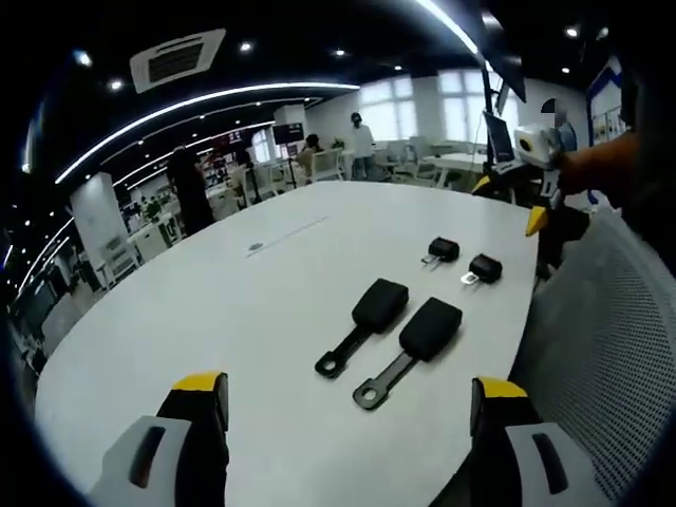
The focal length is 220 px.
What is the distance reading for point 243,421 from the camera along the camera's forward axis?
19.0 centimetres

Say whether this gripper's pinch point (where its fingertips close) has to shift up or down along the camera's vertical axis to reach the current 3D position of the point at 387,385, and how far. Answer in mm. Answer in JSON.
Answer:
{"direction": "down", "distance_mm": 61}

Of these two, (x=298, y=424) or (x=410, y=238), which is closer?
(x=298, y=424)

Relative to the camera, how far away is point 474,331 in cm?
24.9

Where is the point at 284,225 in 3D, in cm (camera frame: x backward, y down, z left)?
(-65.2, -13.0, 19.3)

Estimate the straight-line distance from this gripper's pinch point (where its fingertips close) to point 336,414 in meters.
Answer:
0.121

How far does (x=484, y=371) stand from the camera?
20.0 centimetres

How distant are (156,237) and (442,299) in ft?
9.965

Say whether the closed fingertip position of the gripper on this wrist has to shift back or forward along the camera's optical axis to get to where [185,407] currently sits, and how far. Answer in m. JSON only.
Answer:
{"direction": "back", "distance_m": 0.056}

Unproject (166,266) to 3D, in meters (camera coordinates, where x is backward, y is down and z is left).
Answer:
(-0.587, -0.008, 0.623)

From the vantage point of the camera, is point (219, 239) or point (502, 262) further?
point (219, 239)

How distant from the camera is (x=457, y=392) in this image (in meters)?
0.190

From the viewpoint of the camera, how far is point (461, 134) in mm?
3388

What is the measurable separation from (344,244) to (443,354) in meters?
0.317

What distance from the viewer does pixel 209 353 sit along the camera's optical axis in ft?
0.912

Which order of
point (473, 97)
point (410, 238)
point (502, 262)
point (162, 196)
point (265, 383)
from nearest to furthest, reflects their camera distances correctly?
1. point (265, 383)
2. point (502, 262)
3. point (410, 238)
4. point (162, 196)
5. point (473, 97)

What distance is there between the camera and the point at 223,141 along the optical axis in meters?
4.942

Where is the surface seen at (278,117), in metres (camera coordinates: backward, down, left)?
(-5.241, -4.366, 2.042)

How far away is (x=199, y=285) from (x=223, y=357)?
25.9cm

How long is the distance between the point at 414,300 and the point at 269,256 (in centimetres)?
33.8

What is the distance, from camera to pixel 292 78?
3.610 meters

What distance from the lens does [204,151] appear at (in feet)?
15.778

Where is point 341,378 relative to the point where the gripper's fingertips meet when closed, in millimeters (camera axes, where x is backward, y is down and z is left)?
(-115, 63, 12)

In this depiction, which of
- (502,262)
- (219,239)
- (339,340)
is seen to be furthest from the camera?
(219,239)

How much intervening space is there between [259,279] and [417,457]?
1.304ft

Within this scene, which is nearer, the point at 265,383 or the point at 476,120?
the point at 265,383

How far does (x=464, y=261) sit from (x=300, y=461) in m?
0.388
